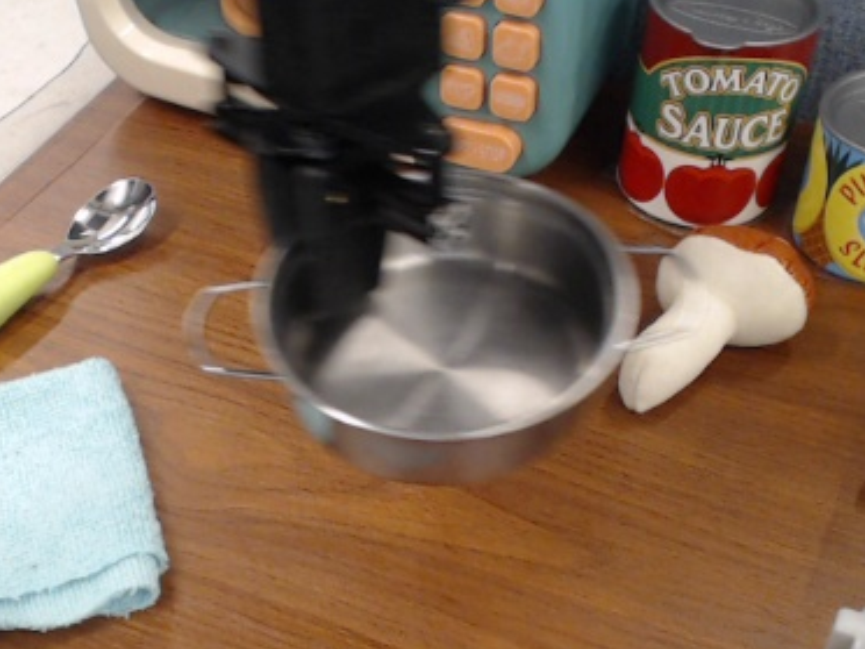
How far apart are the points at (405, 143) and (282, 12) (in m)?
0.048
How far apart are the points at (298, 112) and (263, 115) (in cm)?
4.3
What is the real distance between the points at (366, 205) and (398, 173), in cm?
1.3
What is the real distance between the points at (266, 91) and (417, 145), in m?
0.057
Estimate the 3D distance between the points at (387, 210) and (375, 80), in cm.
3.5
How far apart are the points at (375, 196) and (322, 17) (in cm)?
4.9
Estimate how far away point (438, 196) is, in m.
0.367
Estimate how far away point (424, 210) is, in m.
0.368
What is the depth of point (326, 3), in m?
0.358
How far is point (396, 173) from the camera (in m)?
0.382
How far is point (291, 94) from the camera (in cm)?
38.0
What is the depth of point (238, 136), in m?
0.424
